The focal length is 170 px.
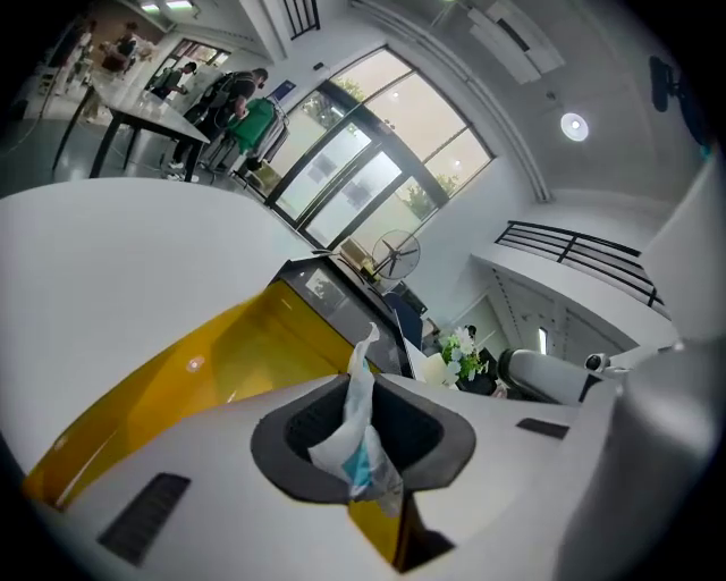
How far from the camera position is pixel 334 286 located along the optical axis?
0.854ft

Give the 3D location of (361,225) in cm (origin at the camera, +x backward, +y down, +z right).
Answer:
(-324.9, -128.5, 5.7)

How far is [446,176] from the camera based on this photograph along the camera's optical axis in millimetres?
2881

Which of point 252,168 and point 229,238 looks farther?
point 252,168

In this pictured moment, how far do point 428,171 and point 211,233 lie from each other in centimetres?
382.0

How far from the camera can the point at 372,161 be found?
9.121ft

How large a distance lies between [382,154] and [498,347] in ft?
19.685

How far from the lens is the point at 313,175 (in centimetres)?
281.5

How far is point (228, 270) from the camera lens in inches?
7.32

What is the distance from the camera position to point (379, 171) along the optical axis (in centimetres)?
286.7

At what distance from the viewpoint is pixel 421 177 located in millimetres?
2900

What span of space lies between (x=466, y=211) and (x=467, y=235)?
0.484 metres

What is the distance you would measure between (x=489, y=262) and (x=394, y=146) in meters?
2.845

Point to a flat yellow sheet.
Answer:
(201,367)

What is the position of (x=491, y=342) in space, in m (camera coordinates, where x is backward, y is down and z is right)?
(-4.149, 1.516, 3.890)

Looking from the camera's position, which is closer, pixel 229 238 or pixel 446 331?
pixel 229 238

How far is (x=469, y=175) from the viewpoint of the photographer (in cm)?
284.8

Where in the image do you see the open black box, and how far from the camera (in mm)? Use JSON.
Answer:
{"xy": [337, 294], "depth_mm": 249}

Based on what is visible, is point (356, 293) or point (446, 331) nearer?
point (356, 293)
